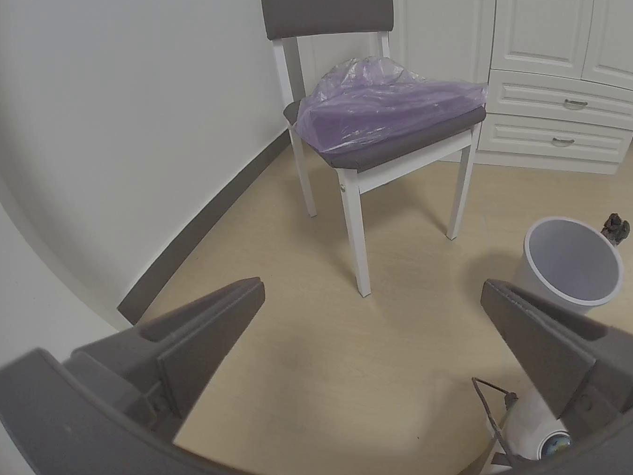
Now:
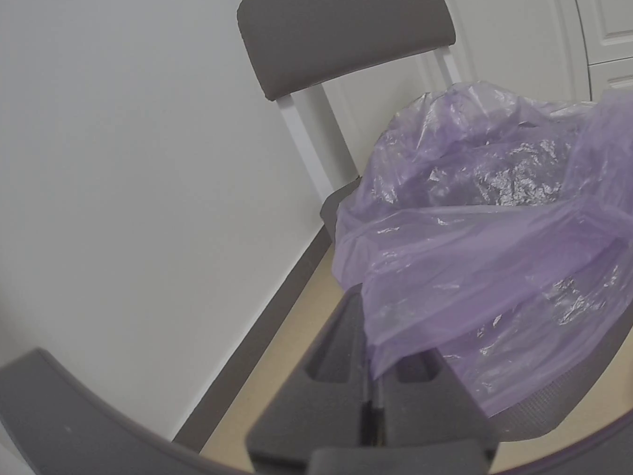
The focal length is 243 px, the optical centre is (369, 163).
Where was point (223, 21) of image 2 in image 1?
out of view
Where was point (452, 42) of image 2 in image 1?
[390, 30]
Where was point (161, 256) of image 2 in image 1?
[155, 133]
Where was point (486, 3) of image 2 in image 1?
[429, 8]
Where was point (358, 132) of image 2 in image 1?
[315, 74]
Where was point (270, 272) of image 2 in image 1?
[225, 166]
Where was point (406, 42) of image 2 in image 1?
[359, 24]
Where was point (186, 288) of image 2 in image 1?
[167, 161]
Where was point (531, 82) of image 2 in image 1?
[445, 70]
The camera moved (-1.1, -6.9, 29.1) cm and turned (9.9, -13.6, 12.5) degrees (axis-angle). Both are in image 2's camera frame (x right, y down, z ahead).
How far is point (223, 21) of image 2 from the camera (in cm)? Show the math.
Same point in image 1: out of view, so can't triangulate
Estimated depth ~ 67.6 cm
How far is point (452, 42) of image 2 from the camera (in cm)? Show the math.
Same point in image 1: (390, 30)
Lens distortion: too large to triangulate
Estimated depth ~ 45.3 cm
